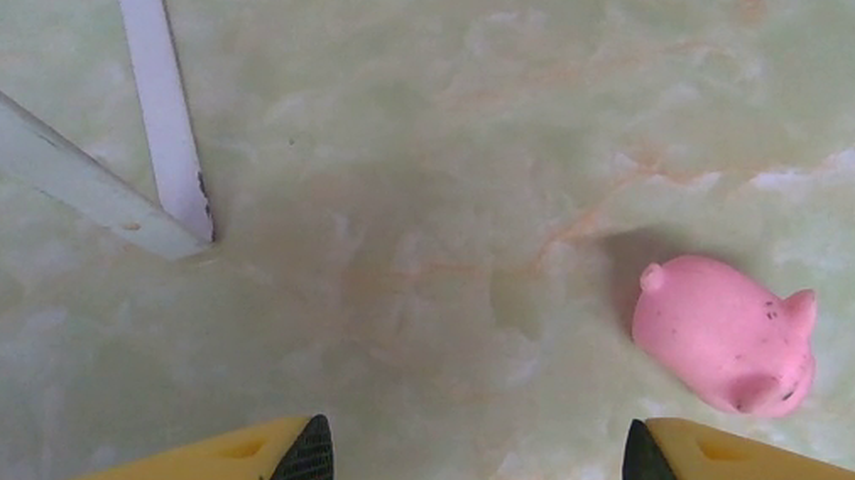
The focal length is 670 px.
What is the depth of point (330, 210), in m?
0.18
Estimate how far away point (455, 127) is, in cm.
18.9
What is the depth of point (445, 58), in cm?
19.5
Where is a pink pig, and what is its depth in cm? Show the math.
Pixel: (730, 337)
Endpoints: (637, 309), (814, 366)
Size in pixels = √((814 - 637)² + (366 - 309)²) = 186 px
Real size ≈ 4.2 cm
Depth = focal length · real size / size in pixels = 670 · 4.2 / 186 = 15.1 cm
